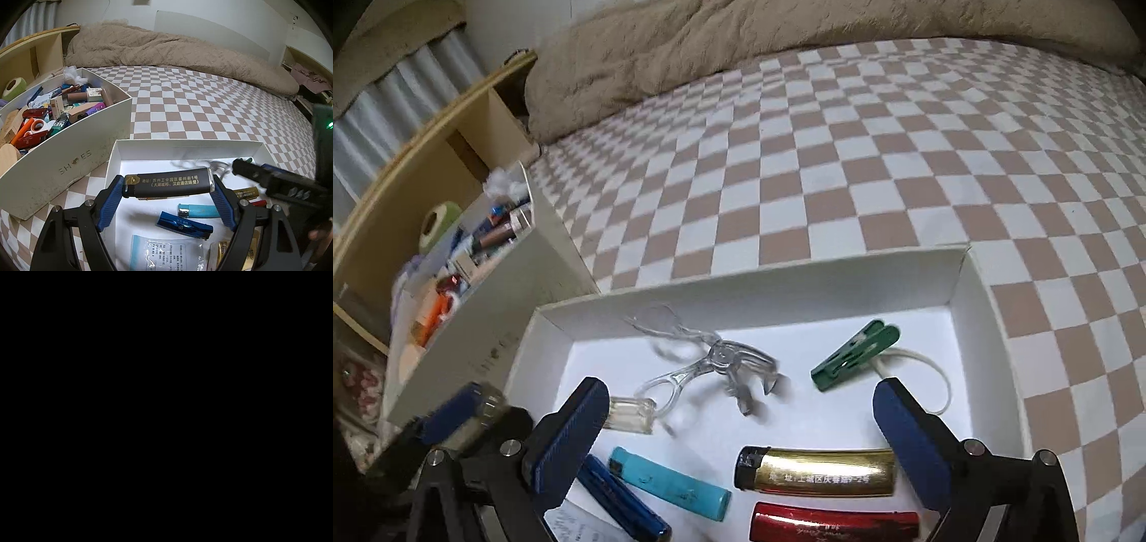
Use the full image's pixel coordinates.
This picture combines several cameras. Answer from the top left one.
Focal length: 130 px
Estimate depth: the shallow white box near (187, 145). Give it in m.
0.218 m

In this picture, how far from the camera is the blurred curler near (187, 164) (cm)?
23.5 cm

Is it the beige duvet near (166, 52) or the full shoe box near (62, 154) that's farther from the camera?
The beige duvet

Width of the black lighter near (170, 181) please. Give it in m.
0.022 m

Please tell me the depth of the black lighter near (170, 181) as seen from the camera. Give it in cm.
10.1 cm

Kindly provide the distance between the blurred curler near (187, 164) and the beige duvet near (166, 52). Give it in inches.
26.1 in

